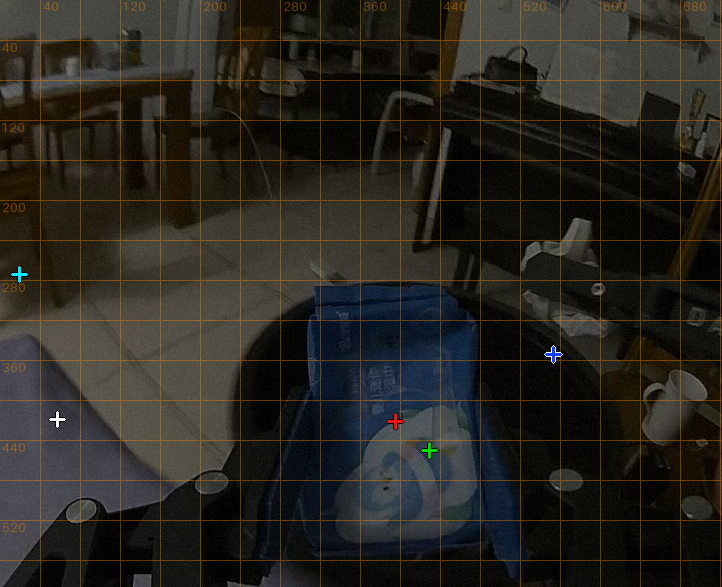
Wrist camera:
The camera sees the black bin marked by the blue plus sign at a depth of 0.358 metres.
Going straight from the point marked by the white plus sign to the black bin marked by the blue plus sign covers 0.376 metres.
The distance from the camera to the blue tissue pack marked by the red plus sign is 0.117 metres.
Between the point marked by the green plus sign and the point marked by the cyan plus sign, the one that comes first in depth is the point marked by the green plus sign.
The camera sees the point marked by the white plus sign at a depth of 0.219 metres.
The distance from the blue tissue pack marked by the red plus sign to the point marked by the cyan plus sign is 2.084 metres.
